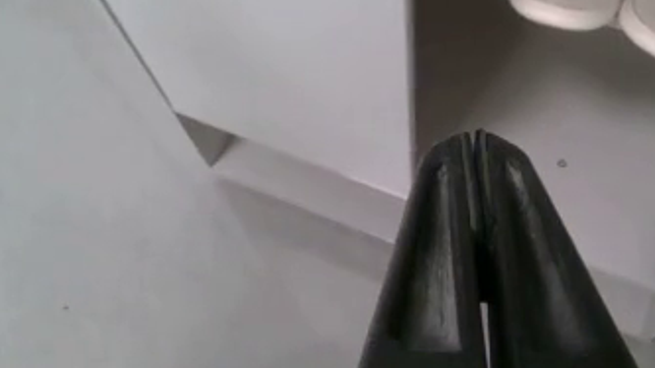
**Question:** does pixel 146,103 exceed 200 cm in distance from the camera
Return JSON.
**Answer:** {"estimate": false}

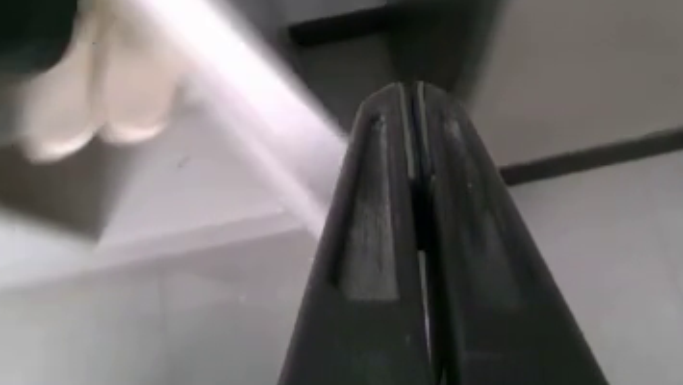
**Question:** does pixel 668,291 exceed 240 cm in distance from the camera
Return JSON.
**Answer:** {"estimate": false}

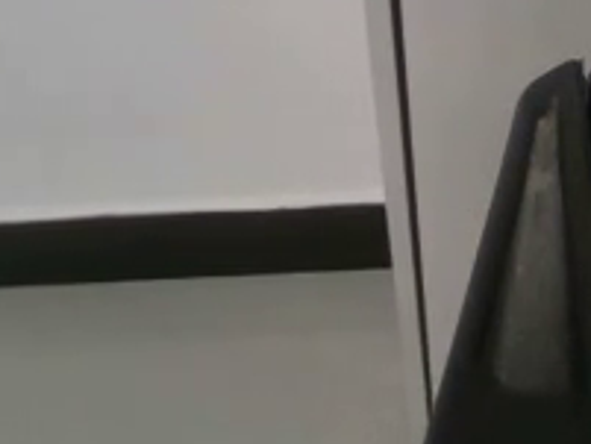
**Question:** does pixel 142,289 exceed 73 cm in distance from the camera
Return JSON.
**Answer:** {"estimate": true}

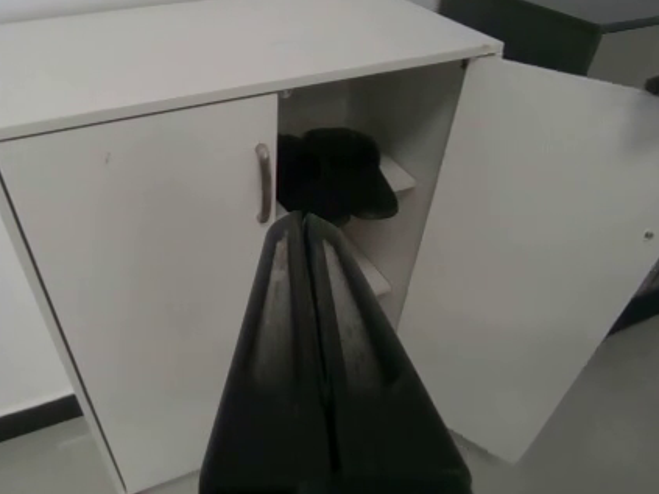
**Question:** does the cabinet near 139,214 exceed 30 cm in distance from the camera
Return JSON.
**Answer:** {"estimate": true}

